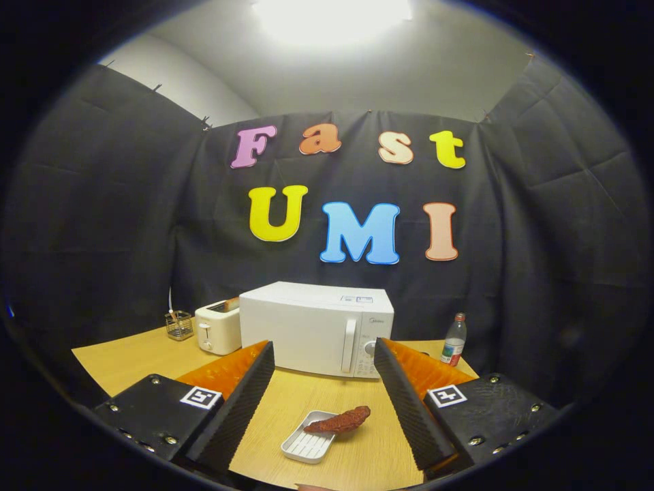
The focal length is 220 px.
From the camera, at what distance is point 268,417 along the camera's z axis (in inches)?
12.28

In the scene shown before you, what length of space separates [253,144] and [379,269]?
106.2 cm

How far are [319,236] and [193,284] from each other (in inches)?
29.29

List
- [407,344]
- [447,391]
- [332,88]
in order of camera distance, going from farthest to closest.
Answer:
[332,88] → [407,344] → [447,391]

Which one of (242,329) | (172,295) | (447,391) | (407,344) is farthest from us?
(172,295)

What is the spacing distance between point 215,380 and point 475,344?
1.093 m

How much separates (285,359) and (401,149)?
3.797 ft

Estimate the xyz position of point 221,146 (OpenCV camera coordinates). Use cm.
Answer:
(-66.6, -71.9, 117.0)

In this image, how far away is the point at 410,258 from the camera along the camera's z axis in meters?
0.925

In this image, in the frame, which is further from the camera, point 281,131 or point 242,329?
point 281,131

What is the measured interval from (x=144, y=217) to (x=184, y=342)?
2.536 feet

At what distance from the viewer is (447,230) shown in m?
0.915

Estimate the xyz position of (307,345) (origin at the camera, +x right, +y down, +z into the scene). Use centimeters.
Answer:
(-4.9, 28.4, 50.3)

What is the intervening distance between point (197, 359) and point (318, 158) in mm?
1128

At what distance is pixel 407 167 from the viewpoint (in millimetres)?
996

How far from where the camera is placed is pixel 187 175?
112.7 centimetres

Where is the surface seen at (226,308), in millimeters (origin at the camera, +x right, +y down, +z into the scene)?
(-323, 229, 639)

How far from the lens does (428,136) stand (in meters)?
1.006

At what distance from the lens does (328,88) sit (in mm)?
1976

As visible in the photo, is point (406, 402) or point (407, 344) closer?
point (406, 402)

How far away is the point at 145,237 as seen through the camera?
2.925 ft

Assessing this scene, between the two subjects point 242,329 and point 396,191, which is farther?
point 396,191

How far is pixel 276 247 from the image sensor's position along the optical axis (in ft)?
3.402
